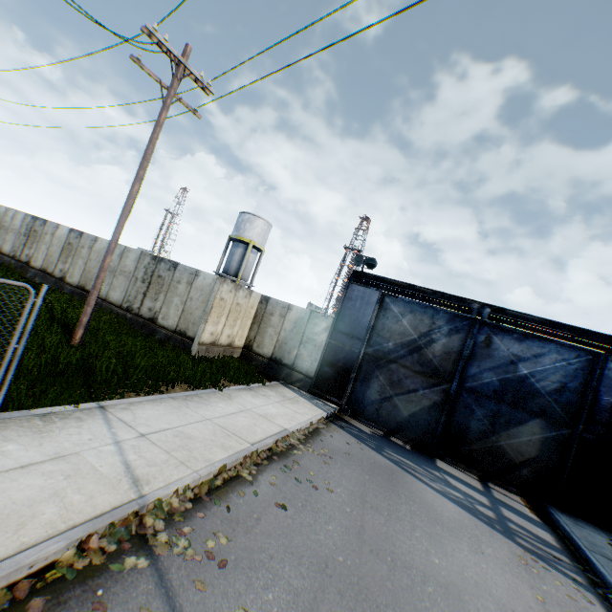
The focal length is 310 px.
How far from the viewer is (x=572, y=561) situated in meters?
7.27

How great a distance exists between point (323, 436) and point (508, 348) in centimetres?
774

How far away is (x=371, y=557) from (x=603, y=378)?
1061 cm

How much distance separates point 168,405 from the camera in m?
7.47

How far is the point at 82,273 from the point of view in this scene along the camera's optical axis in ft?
53.1

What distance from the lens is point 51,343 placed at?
820cm

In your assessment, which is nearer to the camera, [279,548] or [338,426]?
[279,548]

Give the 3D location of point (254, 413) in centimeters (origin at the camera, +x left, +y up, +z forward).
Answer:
(151, -317, 902)

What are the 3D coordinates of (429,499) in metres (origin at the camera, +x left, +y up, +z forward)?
(-3.20, -5.00, 7.90)

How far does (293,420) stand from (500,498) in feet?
23.4

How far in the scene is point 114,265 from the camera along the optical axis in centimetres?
1541

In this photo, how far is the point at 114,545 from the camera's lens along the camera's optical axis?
3.63 m

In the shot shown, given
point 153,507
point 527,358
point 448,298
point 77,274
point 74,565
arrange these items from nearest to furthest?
point 74,565 → point 153,507 → point 527,358 → point 448,298 → point 77,274

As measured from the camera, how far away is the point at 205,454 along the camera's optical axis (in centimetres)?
589

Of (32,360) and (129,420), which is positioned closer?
(129,420)

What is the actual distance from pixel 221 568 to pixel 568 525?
1064 cm

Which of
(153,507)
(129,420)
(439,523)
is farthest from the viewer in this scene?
(439,523)

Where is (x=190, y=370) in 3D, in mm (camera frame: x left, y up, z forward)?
(4010, -2246, 10648)

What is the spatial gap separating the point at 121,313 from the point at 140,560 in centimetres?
1321

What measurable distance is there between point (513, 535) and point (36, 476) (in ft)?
32.5

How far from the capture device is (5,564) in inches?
112

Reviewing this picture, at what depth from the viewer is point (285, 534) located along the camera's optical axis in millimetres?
4824

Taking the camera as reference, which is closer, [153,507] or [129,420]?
[153,507]
